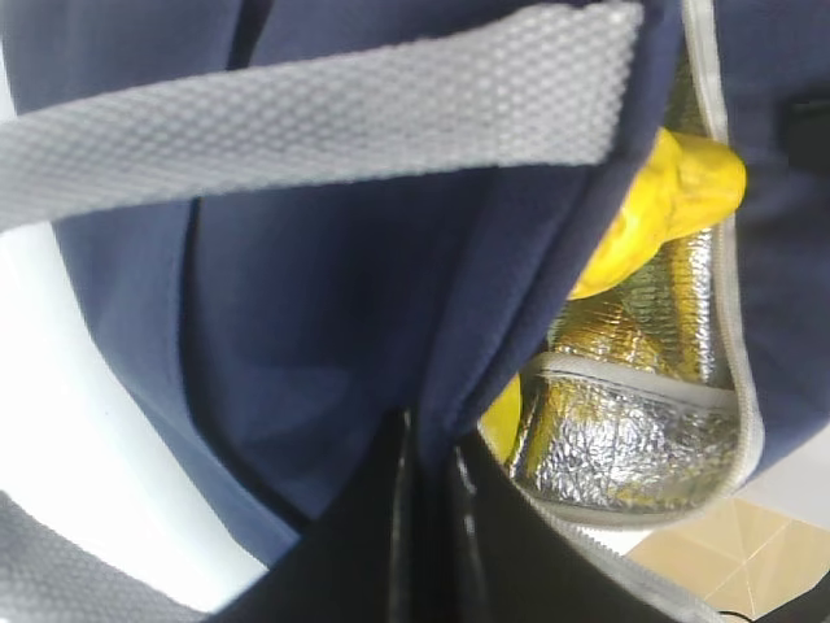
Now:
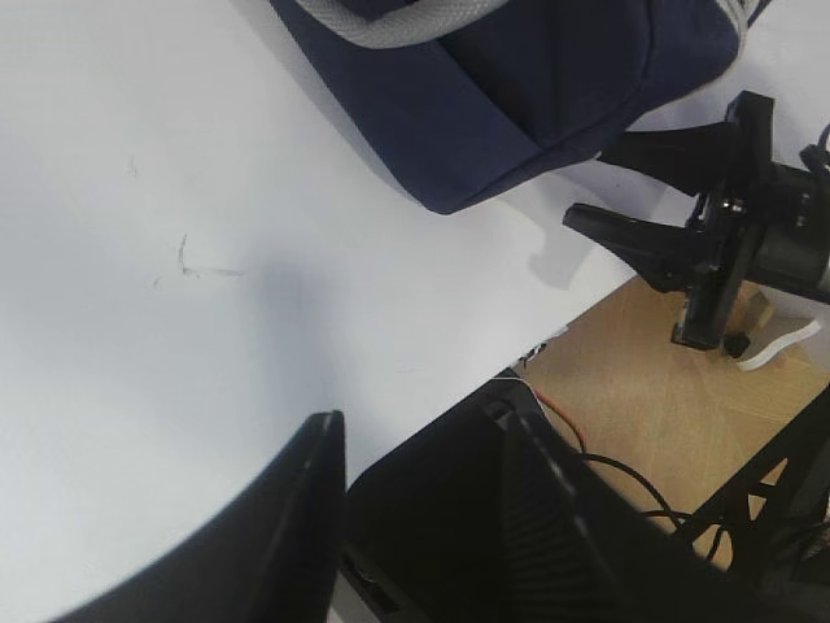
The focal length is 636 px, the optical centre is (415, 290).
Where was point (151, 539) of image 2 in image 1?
out of view
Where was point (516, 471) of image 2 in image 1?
on the gripper
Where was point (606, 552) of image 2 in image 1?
on the gripper
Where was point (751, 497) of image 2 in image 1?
out of view
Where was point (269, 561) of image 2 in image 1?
on the gripper
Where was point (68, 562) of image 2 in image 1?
out of view
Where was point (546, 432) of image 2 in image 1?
on the gripper
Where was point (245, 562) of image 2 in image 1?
on the gripper
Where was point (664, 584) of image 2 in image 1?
on the gripper
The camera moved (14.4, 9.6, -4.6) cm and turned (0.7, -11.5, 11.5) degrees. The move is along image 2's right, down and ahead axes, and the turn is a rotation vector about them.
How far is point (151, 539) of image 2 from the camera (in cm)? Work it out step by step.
In image 1: out of view, so can't triangulate
Depth by eye ≈ 33.2 cm
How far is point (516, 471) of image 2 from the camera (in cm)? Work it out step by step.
In image 1: it moves with the camera, so can't triangulate
Depth by eye ≈ 10.7 cm
